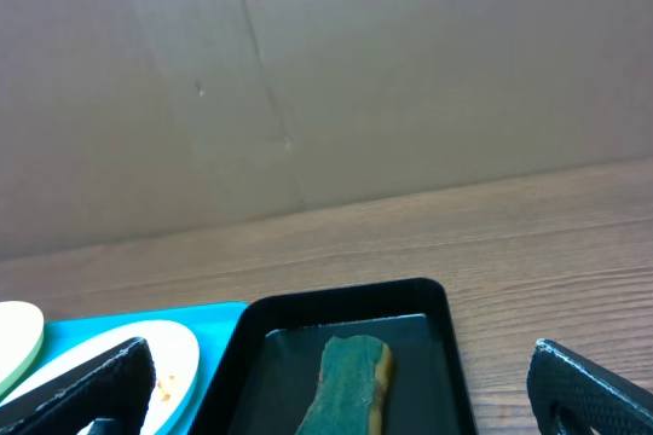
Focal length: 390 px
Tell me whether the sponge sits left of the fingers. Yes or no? no
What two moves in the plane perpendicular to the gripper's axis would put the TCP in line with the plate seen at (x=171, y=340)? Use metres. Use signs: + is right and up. (-0.168, -0.203)
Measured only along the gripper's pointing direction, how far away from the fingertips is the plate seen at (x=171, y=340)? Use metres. 0.229
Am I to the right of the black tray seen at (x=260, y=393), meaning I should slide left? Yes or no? yes
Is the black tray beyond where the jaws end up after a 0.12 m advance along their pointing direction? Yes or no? yes
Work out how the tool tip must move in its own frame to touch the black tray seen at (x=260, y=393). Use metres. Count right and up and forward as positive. (-0.065, -0.195, 0.160)
